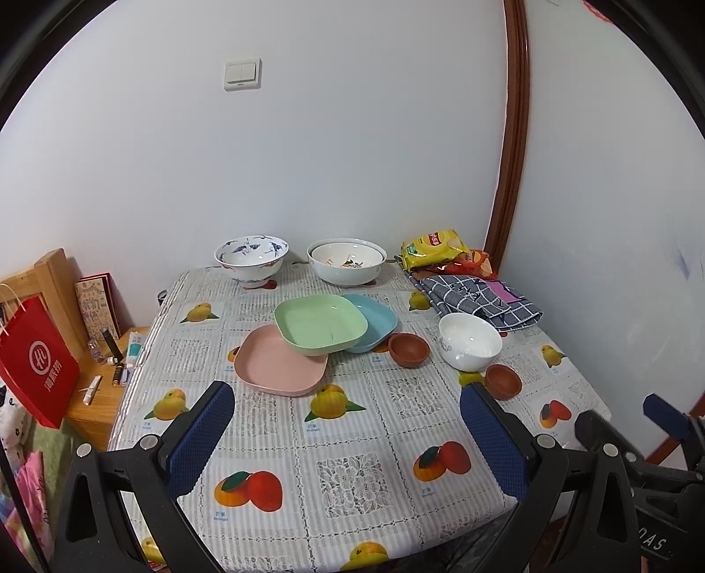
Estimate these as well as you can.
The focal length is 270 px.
<question>Ranking the point at (363, 144) and the point at (243, 381) by distance from the camera, which comes out farther?
a) the point at (363, 144)
b) the point at (243, 381)</question>
<answer>a) the point at (363, 144)</answer>
<question>Please report how much more distance separates the camera from the point at (124, 237) than from the point at (290, 413).
a) 21.5 cm
b) 11.6 cm</question>
<answer>a) 21.5 cm</answer>
<question>Tell me the distance from the camera to the point at (506, 387).
a) 39.5 cm
b) 22.4 cm</question>
<answer>a) 39.5 cm</answer>
<question>The point at (276, 411) — depth?
a) 61.3 cm
b) 20.5 cm
c) 35.4 cm</question>
<answer>c) 35.4 cm</answer>
<question>Quick one: depth of the point at (471, 440)?
a) 18.0 cm
b) 107.1 cm
c) 59.1 cm
d) 32.6 cm</question>
<answer>d) 32.6 cm</answer>
